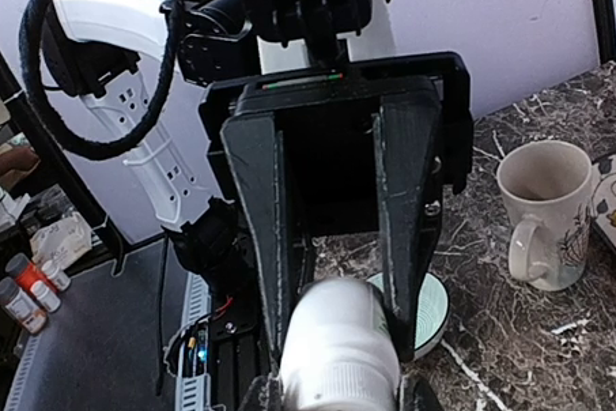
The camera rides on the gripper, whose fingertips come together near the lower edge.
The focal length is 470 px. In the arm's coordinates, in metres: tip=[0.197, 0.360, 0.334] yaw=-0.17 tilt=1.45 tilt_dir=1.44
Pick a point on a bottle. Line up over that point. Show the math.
Bottle: pixel (340, 362)
Spot straight below the gripper: (340, 397)
Error right in the image ~ 0.004 m
Error up in the image ~ 0.002 m
Image right, in the arm's axes = (cos(yaw), sin(yaw)) = (cos(-0.17), sin(-0.17)) = (0.986, -0.169)
Image up, in the arm's axes = (-sin(yaw), cos(yaw)) = (0.169, 0.986)
Move = error right * image right + error up * image up = 0.004 * (0.986, -0.169) + 0.002 * (0.169, 0.986) = (0.004, 0.001) m
New position = tip + move = (0.197, 0.360) + (0.004, 0.001) = (0.201, 0.361) m
Distance to move = sqrt(0.004**2 + 0.001**2) = 0.004 m
Lined up before moving (within 0.02 m)? 0.004 < 0.02, so yes
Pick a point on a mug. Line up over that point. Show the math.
Mug: pixel (545, 176)
Spot straight below the gripper: (340, 397)
Error right in the image ~ 0.144 m
Error up in the image ~ 0.309 m
Image right, in the arm's axes = (cos(yaw), sin(yaw)) = (cos(-0.17), sin(-0.17)) = (0.986, -0.169)
Image up, in the arm's axes = (-sin(yaw), cos(yaw)) = (0.169, 0.986)
Move = error right * image right + error up * image up = 0.144 * (0.986, -0.169) + 0.309 * (0.169, 0.986) = (0.194, 0.280) m
New position = tip + move = (0.197, 0.360) + (0.194, 0.280) = (0.391, 0.640) m
Distance to move = sqrt(0.194**2 + 0.280**2) = 0.341 m
Lined up before moving (within 0.02 m)? 0.341 >= 0.02, so no
